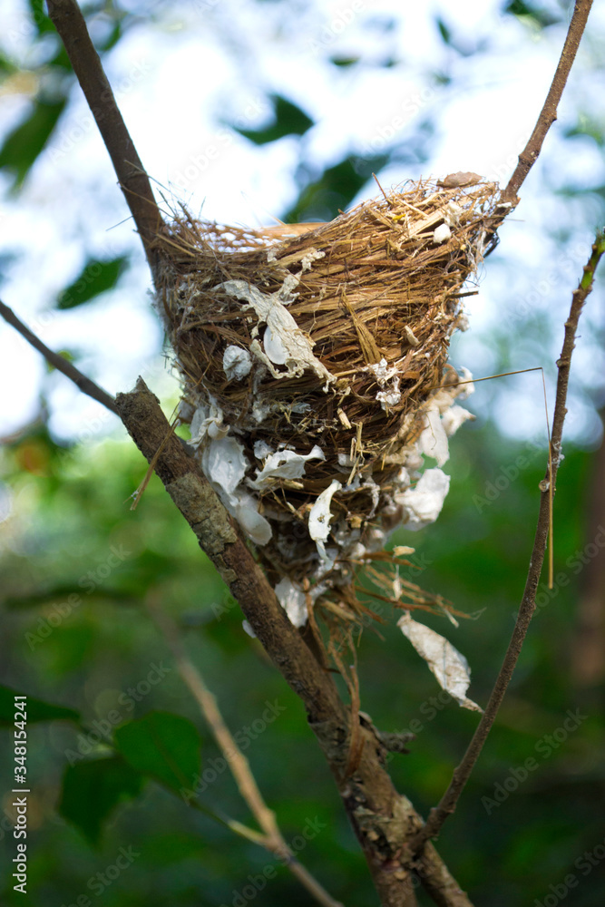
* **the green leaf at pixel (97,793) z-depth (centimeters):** 19.1
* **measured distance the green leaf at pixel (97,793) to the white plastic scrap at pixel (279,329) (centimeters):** 12.3
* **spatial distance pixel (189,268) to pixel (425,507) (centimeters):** 7.9
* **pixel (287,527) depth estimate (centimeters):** 17.8
